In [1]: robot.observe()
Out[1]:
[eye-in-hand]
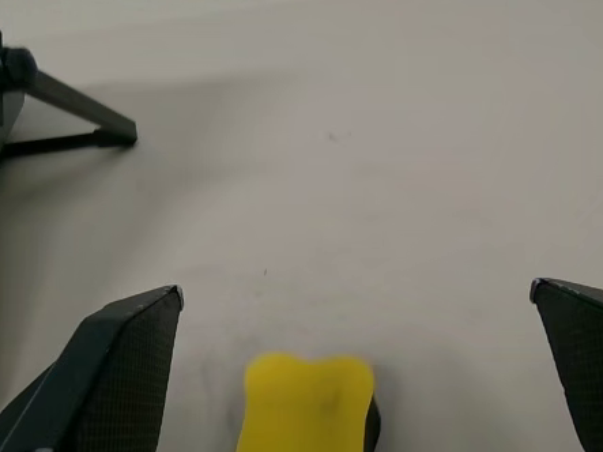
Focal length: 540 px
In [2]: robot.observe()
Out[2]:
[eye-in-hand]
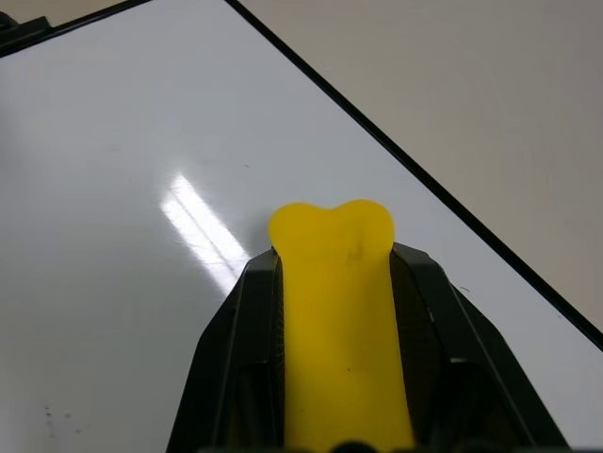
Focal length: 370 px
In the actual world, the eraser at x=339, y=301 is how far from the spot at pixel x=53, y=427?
The eraser at x=339, y=301 and the spot at pixel x=53, y=427 are 80 millimeters apart.
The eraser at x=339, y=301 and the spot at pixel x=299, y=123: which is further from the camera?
Between the spot at pixel x=299, y=123 and the eraser at x=339, y=301, the one that lies farther from the camera is the spot at pixel x=299, y=123.
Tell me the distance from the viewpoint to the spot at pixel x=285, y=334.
The z-distance from the camera to the spot at pixel x=285, y=334 is 84 millimeters.
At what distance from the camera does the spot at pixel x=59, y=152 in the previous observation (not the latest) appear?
The depth of the spot at pixel x=59, y=152 in the previous observation (not the latest) is 256 millimeters.
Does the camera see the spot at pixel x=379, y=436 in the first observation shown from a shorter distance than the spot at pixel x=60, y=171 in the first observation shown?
yes
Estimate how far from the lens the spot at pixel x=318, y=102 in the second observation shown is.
The camera is separated from the spot at pixel x=318, y=102 in the second observation shown by 144 millimeters.
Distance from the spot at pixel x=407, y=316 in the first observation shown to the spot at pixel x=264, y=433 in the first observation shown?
The distance of the spot at pixel x=264, y=433 in the first observation shown from the spot at pixel x=407, y=316 in the first observation shown is about 66 millimeters.
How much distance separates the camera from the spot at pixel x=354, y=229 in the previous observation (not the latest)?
The spot at pixel x=354, y=229 in the previous observation (not the latest) has a depth from the camera of 202 millimeters.
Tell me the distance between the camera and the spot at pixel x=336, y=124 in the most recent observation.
The spot at pixel x=336, y=124 in the most recent observation appears at a camera distance of 140 millimeters.
